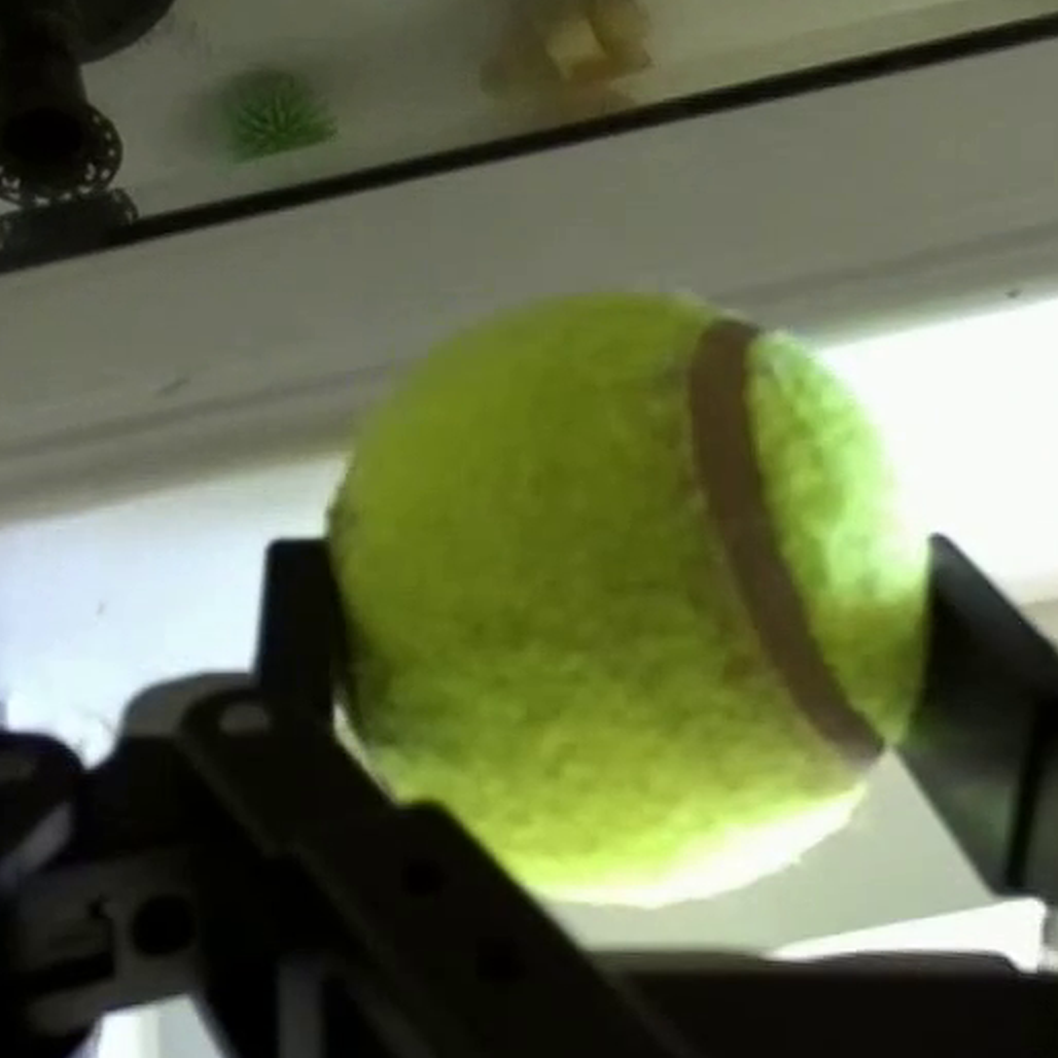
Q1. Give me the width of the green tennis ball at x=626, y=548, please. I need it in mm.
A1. ~55 mm.

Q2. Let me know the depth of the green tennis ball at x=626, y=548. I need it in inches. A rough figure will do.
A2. ~5 in.

